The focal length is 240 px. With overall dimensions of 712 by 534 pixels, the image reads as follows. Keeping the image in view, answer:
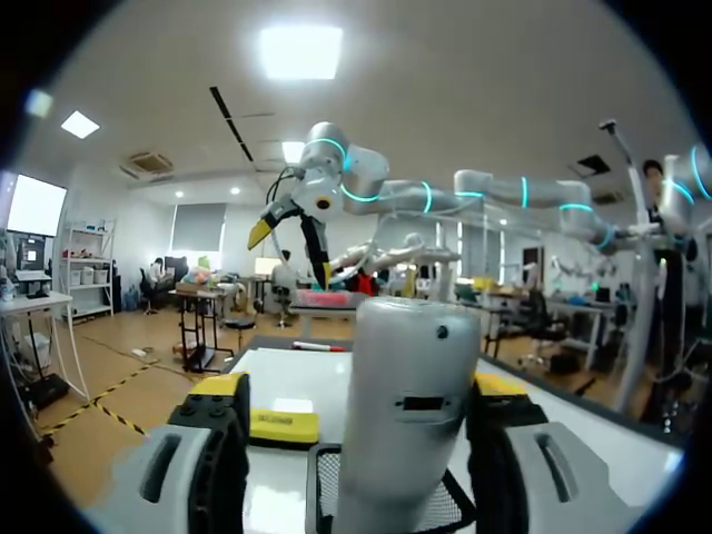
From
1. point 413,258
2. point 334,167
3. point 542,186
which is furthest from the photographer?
point 413,258

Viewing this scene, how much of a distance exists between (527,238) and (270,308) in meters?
5.962

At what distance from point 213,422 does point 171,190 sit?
17.538 ft

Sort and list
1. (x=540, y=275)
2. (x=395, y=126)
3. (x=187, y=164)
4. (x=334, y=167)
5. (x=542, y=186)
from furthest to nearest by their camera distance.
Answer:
(x=540, y=275) > (x=187, y=164) > (x=395, y=126) > (x=542, y=186) > (x=334, y=167)

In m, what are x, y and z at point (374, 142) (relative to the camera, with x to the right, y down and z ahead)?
(0.164, -1.699, 2.688)

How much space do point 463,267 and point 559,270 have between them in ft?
8.741

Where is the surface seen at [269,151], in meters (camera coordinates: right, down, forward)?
(-1.306, -1.758, 2.847)

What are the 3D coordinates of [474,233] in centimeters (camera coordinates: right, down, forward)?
(265.8, -99.4, 504.9)

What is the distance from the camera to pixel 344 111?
2.047m

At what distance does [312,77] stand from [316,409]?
2.219 meters

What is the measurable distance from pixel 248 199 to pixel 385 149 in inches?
126.44

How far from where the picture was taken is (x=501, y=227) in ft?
15.650

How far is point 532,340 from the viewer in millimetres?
3215

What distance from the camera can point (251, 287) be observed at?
4.559 m

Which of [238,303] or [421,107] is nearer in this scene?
[421,107]

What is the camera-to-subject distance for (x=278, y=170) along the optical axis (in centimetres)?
352.5

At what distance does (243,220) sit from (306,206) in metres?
4.990

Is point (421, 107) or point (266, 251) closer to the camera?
point (421, 107)

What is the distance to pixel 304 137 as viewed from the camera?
2.549m

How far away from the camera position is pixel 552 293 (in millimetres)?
2729

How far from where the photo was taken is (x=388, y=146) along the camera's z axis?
2.747 metres

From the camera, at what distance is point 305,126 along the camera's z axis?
90.64 inches

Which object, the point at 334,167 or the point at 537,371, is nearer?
the point at 334,167
